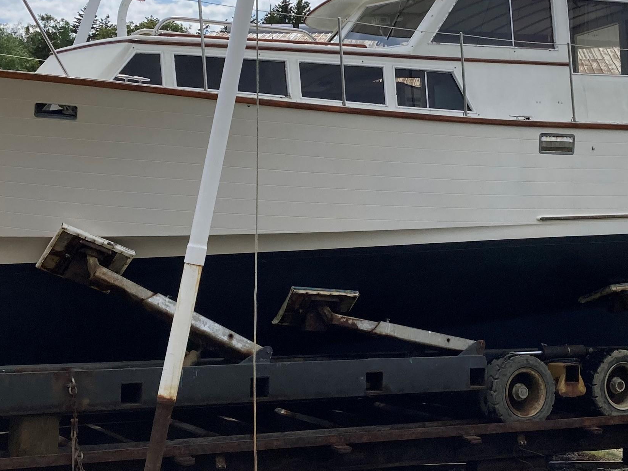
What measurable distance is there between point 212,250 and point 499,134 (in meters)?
2.34

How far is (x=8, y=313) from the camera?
7665mm

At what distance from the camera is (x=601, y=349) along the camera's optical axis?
8.78 metres

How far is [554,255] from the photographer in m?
8.58

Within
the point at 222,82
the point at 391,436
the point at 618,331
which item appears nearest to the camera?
the point at 222,82

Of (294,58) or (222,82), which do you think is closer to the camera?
(222,82)

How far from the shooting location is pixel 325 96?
809 cm

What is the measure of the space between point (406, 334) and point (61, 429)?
2484 millimetres

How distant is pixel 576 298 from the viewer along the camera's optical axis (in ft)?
29.9

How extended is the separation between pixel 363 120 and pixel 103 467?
291 centimetres

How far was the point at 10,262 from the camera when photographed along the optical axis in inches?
293

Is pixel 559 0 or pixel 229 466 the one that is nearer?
pixel 229 466

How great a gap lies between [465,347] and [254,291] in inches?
73.8

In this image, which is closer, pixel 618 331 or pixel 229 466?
pixel 229 466

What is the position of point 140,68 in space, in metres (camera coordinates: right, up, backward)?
(-1.21, 1.17, -7.87)

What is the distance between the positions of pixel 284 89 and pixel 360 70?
62 cm

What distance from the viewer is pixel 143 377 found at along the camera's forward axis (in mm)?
6991

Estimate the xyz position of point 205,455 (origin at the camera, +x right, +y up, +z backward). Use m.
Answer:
(-0.68, -1.40, -7.15)

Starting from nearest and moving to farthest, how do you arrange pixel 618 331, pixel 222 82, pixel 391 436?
pixel 222 82 → pixel 391 436 → pixel 618 331

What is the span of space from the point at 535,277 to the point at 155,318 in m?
2.98

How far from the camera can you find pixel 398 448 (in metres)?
7.90

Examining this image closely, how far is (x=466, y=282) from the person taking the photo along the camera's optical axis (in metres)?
8.48

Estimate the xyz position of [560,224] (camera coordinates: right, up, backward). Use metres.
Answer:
(1.92, 0.08, -8.50)
